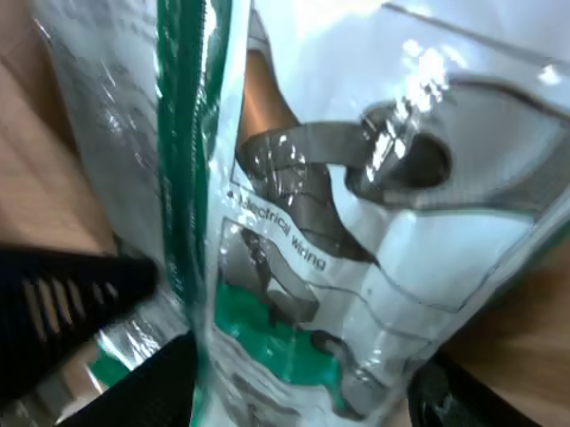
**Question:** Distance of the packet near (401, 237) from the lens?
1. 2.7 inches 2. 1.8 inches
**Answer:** 1. 2.7 inches

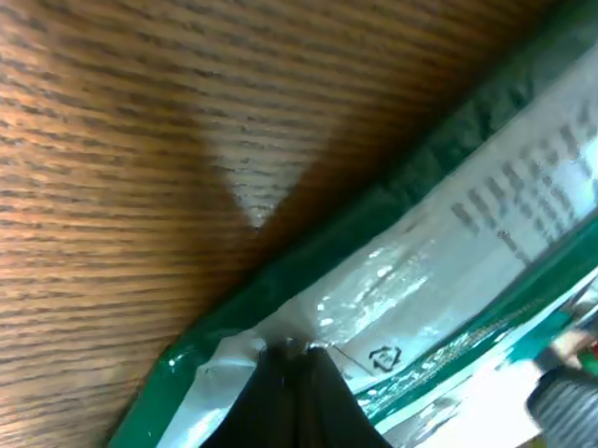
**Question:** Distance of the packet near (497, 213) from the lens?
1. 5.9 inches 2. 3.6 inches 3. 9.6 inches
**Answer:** 2. 3.6 inches

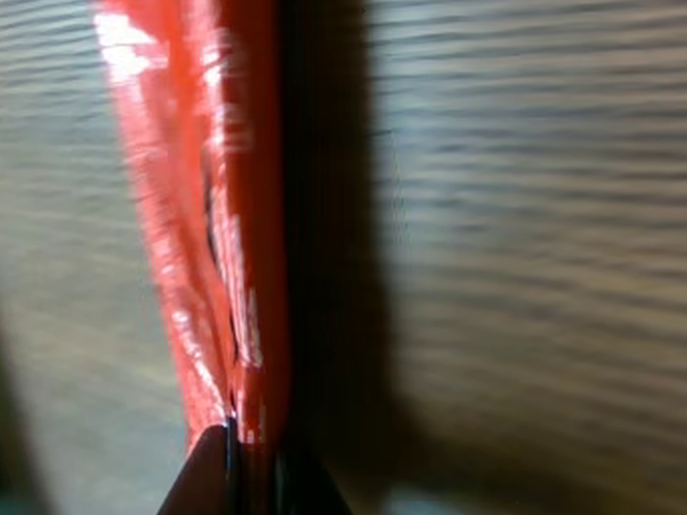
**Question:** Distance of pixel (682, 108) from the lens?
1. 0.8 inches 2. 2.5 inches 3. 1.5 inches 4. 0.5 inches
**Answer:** 2. 2.5 inches

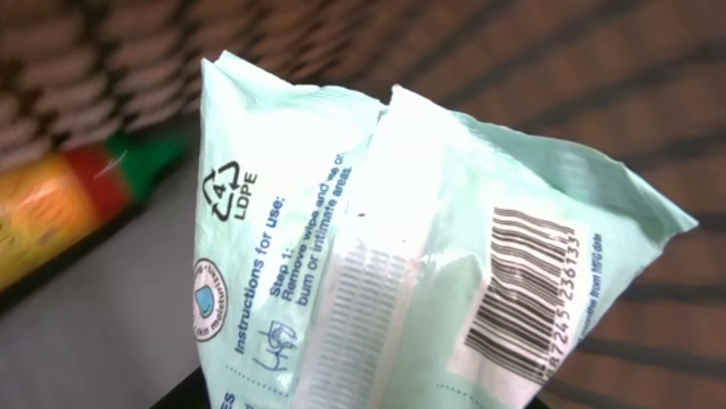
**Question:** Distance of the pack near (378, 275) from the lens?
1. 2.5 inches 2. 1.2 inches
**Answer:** 1. 2.5 inches

